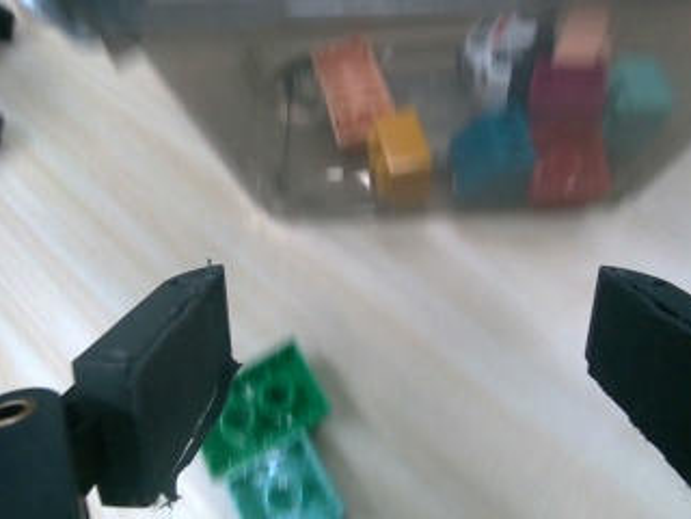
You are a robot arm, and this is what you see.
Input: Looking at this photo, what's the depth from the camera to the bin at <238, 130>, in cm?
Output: 17.0 centimeters.
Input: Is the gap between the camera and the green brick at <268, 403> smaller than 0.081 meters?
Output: No.
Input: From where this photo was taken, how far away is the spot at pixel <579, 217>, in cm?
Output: 22.1 centimeters.
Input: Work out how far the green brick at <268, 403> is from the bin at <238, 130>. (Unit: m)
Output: 0.101 meters.
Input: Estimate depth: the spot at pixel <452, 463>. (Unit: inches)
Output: 7.1 inches.
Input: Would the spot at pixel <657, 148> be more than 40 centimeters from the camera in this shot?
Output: No.
